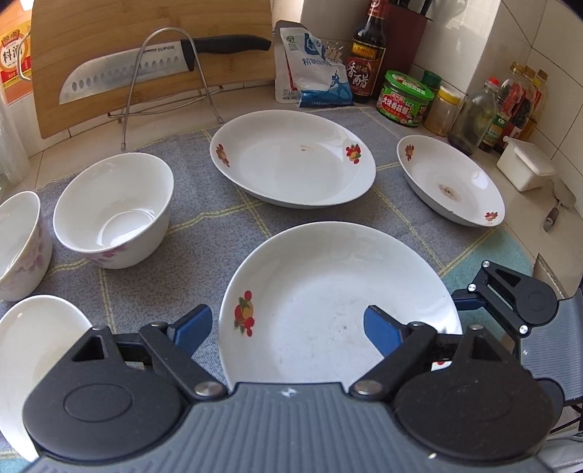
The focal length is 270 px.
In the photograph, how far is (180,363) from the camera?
0.069 metres

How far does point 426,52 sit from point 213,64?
464mm

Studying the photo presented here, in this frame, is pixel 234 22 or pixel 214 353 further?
pixel 234 22

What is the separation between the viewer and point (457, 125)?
0.421 m

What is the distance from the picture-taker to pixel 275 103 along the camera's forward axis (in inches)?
16.60

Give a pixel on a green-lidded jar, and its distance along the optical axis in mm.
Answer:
[407, 96], 405 mm

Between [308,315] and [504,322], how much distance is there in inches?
6.28

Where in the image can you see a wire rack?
(204, 91)

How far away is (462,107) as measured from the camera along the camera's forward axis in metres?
0.421

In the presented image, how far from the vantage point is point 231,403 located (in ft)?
0.174

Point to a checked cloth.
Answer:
(218,226)

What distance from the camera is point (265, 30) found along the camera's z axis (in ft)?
1.037

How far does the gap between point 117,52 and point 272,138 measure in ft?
0.803

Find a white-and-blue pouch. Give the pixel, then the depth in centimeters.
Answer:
(313, 73), 39.6 centimeters

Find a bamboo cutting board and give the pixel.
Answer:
(130, 24)

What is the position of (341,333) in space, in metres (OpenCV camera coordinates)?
(0.039, 0.068, 0.195)

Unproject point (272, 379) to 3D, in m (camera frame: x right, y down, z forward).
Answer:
(-0.011, 0.090, 0.164)

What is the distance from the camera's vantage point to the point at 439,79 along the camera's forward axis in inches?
16.66

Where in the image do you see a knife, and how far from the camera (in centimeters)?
(145, 69), 25.7 centimeters

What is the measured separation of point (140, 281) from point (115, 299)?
0.089 feet

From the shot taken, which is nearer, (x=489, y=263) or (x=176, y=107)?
(x=489, y=263)

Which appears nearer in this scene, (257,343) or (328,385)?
(328,385)

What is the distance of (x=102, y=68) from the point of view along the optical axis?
0.731ft
